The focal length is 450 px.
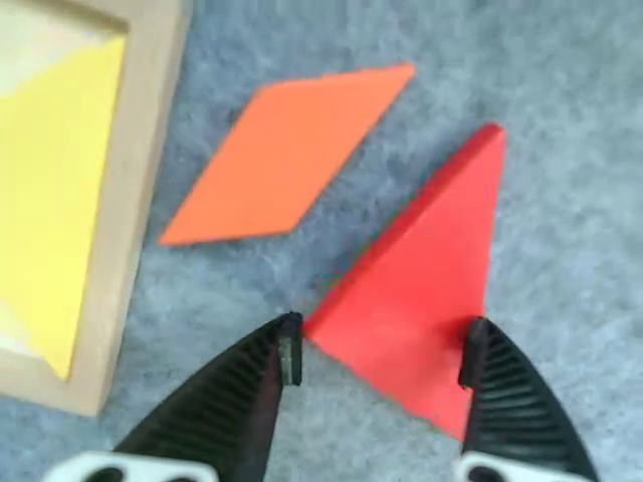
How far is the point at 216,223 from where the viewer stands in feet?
0.366

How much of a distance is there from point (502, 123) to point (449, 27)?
26mm

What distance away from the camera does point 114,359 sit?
0.134 metres

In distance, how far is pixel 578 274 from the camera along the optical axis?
12.5 cm

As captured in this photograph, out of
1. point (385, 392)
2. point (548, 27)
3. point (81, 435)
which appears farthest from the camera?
point (81, 435)

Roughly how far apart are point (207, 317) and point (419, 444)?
0.260 ft

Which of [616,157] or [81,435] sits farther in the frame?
[81,435]

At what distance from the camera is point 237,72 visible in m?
0.107

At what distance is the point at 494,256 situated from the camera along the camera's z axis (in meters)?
0.123

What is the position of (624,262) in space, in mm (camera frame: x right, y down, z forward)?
(79, 6, 123)

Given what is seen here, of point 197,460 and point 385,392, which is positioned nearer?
point 197,460

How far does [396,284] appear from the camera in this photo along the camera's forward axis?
0.380ft

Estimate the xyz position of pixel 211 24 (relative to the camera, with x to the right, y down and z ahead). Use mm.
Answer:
(-28, -49, 104)

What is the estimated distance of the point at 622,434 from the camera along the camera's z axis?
0.144 m

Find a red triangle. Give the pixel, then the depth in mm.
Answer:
[427,291], 117 mm

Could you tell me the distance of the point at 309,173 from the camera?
0.350 feet

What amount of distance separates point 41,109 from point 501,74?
0.105m

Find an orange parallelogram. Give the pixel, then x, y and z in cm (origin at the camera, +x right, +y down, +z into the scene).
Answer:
(286,155), at (-1.1, -2.0, 10.5)

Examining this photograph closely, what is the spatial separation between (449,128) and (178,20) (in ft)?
0.216
